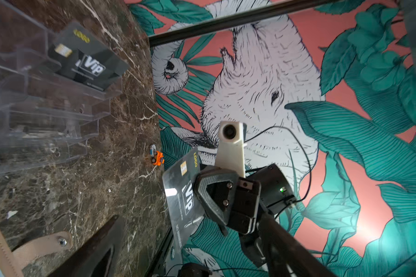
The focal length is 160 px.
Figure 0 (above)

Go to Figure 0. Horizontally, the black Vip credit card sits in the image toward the left.
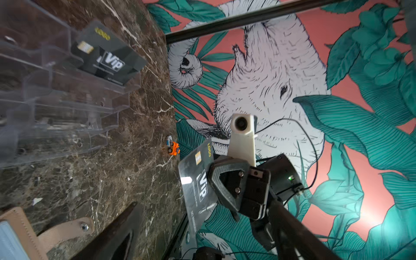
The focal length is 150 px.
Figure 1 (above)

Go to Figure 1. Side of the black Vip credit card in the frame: left.
